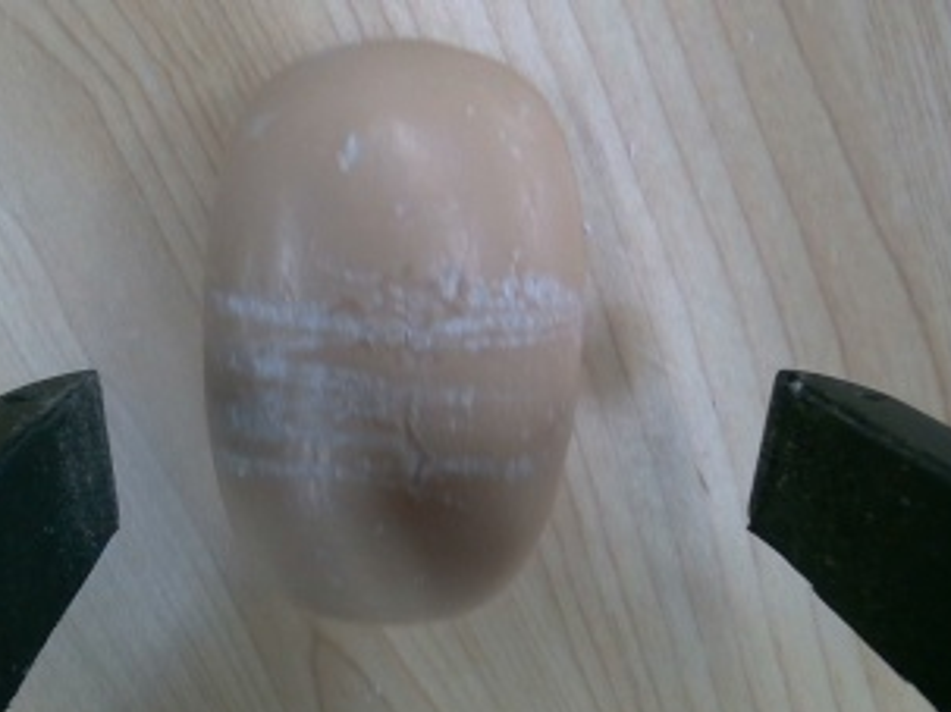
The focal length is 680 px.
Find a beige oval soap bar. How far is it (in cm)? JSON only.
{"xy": [397, 271], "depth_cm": 7.6}
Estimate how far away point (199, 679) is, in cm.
13.6
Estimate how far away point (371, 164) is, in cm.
7.6
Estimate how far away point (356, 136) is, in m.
0.077
